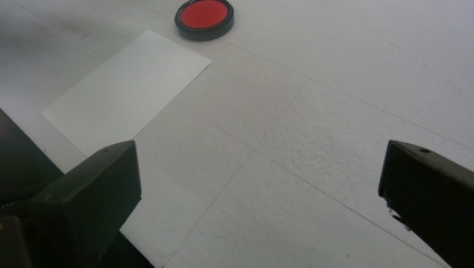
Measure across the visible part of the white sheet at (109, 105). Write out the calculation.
True size ~ 14.5 cm
Opposite edges: (69, 139), (181, 47)
Size in pixels = sqrt((181 - 69)**2 + (139 - 47)**2) = 145 px
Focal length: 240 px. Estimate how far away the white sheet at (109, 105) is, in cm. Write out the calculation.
Depth = focal length * true size / size in pixels = 240 * 14.5 / 145 = 24.0 cm
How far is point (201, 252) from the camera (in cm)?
16.1
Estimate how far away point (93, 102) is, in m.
0.240
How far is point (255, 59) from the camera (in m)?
0.249
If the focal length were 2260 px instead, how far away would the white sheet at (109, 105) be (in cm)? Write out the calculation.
Depth = focal length * true size / size in pixels = 2260 * 14.5 / 145 = 226.0 cm
